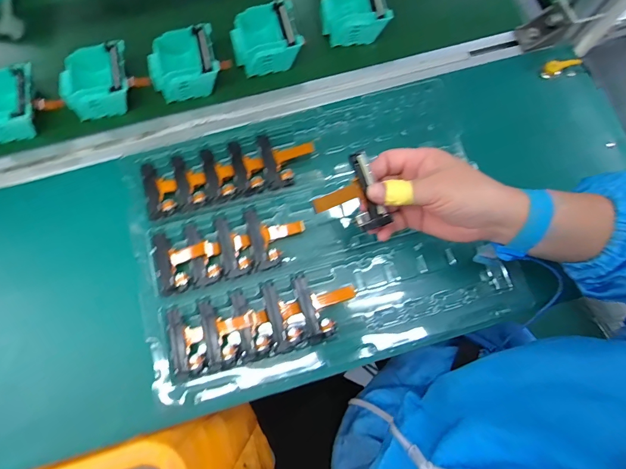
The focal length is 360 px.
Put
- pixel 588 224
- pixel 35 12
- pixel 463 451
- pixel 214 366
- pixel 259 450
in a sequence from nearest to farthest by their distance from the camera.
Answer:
pixel 463 451 < pixel 588 224 < pixel 214 366 < pixel 35 12 < pixel 259 450

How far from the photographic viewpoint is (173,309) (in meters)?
0.367

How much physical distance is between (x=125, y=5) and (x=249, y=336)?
51.2cm

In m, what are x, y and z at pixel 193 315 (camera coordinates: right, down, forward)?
(-0.121, 0.081, 0.368)

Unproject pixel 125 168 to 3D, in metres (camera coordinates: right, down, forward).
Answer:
(-0.209, -0.074, 0.399)

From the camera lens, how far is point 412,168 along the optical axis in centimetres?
31.9

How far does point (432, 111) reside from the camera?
44.1 cm

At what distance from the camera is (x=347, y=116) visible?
429mm

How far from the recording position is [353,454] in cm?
44.7

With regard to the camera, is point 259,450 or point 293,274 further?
point 259,450

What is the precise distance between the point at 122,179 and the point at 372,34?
0.358 m

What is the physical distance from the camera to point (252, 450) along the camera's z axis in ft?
1.783

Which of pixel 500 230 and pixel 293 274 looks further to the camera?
pixel 293 274

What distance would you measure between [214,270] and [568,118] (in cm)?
48.3

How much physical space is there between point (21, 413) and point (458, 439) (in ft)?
1.448

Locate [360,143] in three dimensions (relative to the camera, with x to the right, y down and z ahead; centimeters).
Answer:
(5.7, -11.1, 44.0)

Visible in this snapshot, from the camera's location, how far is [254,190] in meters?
0.397

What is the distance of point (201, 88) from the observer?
0.443 metres

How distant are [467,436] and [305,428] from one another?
0.423 metres

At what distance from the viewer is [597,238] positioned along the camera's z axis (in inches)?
11.67

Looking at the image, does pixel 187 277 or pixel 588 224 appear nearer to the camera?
pixel 588 224

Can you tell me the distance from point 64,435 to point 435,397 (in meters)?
0.387

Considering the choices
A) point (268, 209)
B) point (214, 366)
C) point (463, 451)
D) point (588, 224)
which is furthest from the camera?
point (268, 209)
